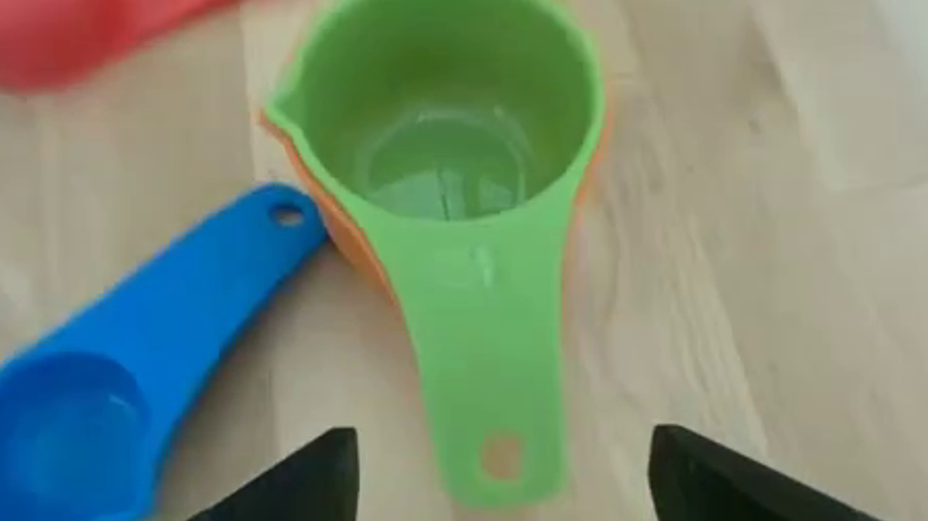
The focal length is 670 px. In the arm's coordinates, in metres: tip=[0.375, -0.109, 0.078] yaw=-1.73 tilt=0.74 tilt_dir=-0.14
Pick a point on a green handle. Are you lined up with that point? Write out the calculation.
Green handle: pixel (472, 269)
Spot straight below the gripper: (487, 496)
Gap right in the image: about -0.003 m
Gap up in the image: about 0.048 m
Image right, in the arm's axes = (cos(yaw), sin(yaw)) = (cos(-1.73), sin(-1.73)) = (-0.159, -0.987)
Image up, in the arm's axes = (-sin(yaw), cos(yaw)) = (0.987, -0.159)
Move = gap right * image right + gap up * image up = -0.003 * (-0.159, -0.987) + 0.048 * (0.987, -0.159) = (0.048, -0.005) m
Target = tip + move = (0.375, -0.109) + (0.048, -0.005) = (0.423, -0.114) m
Distance to move = sqrt(0.048^2 + (-0.005)^2) = 0.048 m
Lined up (within 0.02 m)? 0.048 >= 0.02, so no
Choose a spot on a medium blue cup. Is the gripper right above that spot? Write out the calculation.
Medium blue cup: pixel (69, 420)
Spot straight below the gripper: (487, 496)
Gap right in the image: about -0.115 m
Gap up in the image: about 0.025 m
Image right, in the arm's axes = (cos(yaw), sin(yaw)) = (cos(-1.73), sin(-1.73)) = (-0.159, -0.987)
Image up, in the arm's axes = (-sin(yaw), cos(yaw)) = (0.987, -0.159)
Move = gap right * image right + gap up * image up = -0.115 * (-0.159, -0.987) + 0.025 * (0.987, -0.159) = (0.043, 0.110) m
Target = tip + move = (0.375, -0.109) + (0.043, 0.110) = (0.418, 0.001) m
Distance to move = sqrt(0.043^2 + 0.110^2) = 0.118 m
Lined up (within 0.02 m)? 0.118 >= 0.02, so no
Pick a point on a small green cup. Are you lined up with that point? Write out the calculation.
Small green cup: pixel (437, 106)
Spot straight below the gripper: (487, 496)
Gap right in the image: about -0.012 m
Gap up in the image: about 0.123 m
Image right, in the arm's axes = (cos(yaw), sin(yaw)) = (cos(-1.73), sin(-1.73)) = (-0.159, -0.987)
Image up, in the arm's axes = (-sin(yaw), cos(yaw)) = (0.987, -0.159)
Move = gap right * image right + gap up * image up = -0.012 * (-0.159, -0.987) + 0.123 * (0.987, -0.159) = (0.123, -0.008) m
Target = tip + move = (0.375, -0.109) + (0.123, -0.008) = (0.498, -0.117) m
Distance to move = sqrt(0.123^2 + (-0.008)^2) = 0.123 m
Lined up (within 0.02 m)? 0.123 >= 0.02, so no
